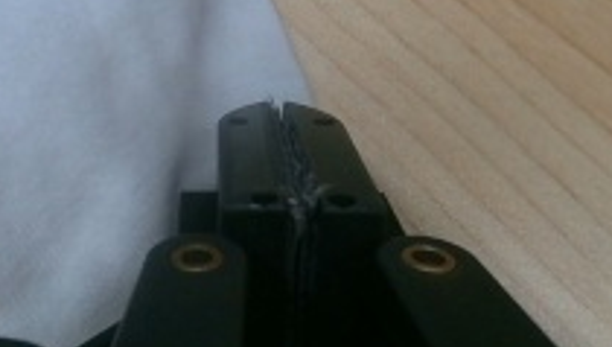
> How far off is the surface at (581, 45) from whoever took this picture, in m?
approximately 0.134 m
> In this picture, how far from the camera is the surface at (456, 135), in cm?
approximately 12.4 cm
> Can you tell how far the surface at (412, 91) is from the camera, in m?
approximately 0.125 m
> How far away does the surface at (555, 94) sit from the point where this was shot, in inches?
approximately 5.1 in
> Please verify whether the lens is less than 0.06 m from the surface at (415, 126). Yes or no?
no
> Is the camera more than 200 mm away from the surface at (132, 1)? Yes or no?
no
